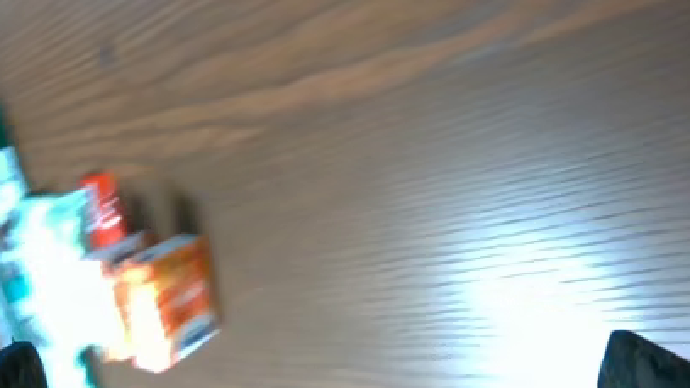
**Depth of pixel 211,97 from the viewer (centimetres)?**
32.6

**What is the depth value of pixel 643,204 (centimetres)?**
23.1

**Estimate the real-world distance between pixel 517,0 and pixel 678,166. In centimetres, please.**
9.1

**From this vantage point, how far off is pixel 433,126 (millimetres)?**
264

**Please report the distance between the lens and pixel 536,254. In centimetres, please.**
25.9

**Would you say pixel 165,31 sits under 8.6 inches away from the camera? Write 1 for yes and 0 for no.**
0

